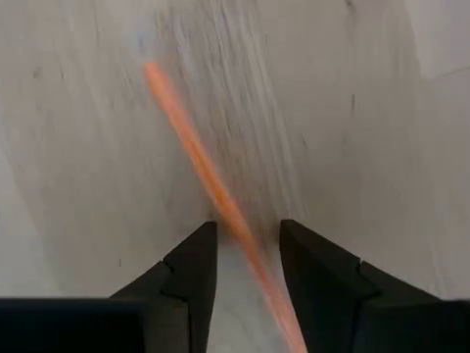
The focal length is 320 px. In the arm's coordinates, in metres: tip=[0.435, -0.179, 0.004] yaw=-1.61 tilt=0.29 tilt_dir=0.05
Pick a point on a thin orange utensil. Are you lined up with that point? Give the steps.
Thin orange utensil: pixel (197, 162)
Where the gripper would land: (246, 231)
Gap right in the image ≈ -0.016 m
Gap up in the image ≈ 0.024 m
Image right, in the arm's axes = (cos(yaw), sin(yaw)) = (cos(-1.61), sin(-1.61)) = (-0.039, -0.999)
Image up, in the arm's axes = (-sin(yaw), cos(yaw)) = (0.999, -0.039)
Move = gap right × image right + gap up × image up = -0.016 × (-0.039, -0.999) + 0.024 × (0.999, -0.039) = (0.025, 0.015) m
New position = tip + move = (0.435, -0.179) + (0.025, 0.015) = (0.460, -0.164) m
Length of the move = √(0.025² + 0.015²) = 0.029 m
Lined up (within 0.02 m)? 0.029 ≥ 0.02, so no
